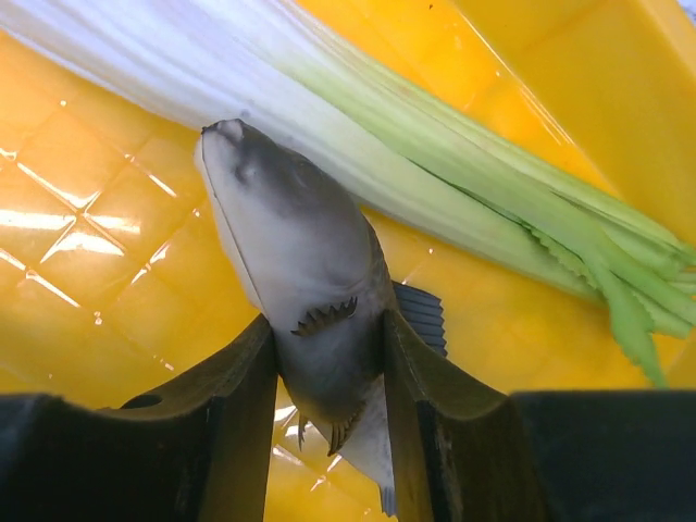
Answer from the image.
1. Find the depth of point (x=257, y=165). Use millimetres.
105 millimetres
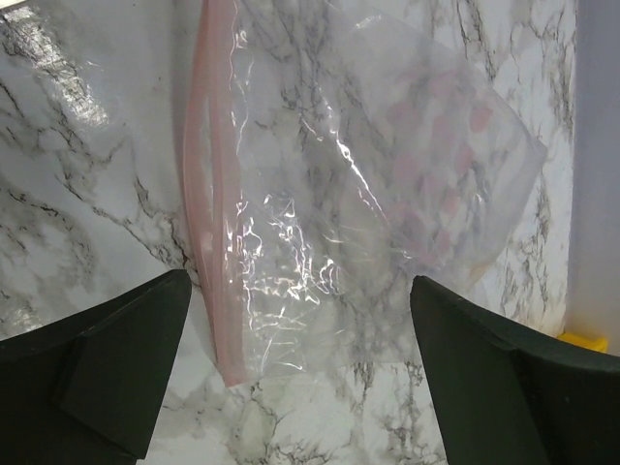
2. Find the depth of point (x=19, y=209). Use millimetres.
165 millimetres
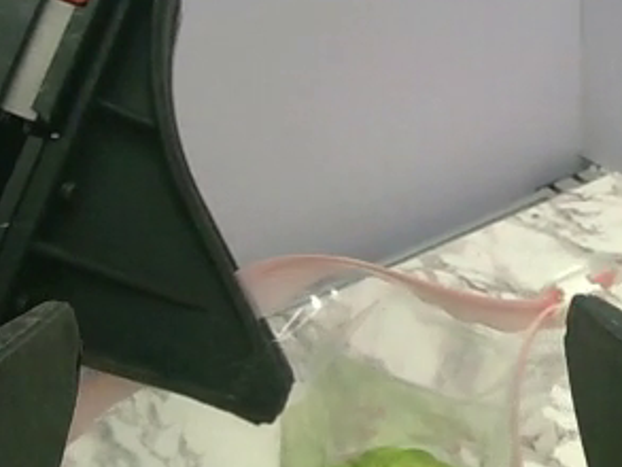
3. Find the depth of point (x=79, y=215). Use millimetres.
209 millimetres
